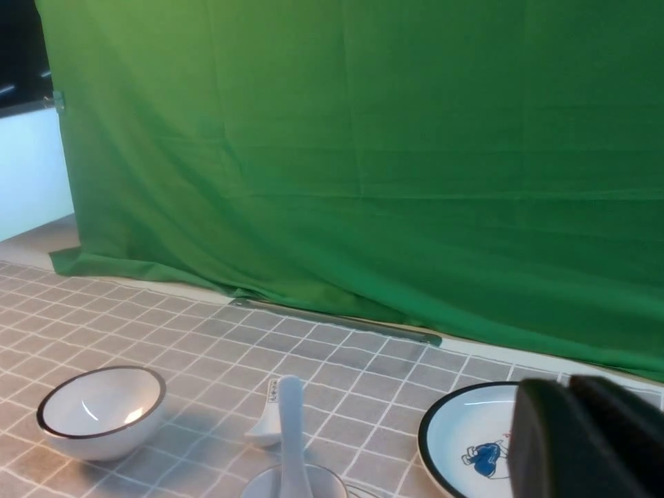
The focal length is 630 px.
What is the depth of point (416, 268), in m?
0.75
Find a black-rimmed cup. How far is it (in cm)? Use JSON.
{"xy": [100, 412], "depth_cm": 60.1}
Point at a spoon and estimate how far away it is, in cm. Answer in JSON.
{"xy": [294, 472], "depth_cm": 42.3}
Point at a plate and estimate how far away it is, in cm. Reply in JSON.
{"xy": [466, 422], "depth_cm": 58.9}
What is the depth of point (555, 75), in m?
0.61
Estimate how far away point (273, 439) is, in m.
0.57
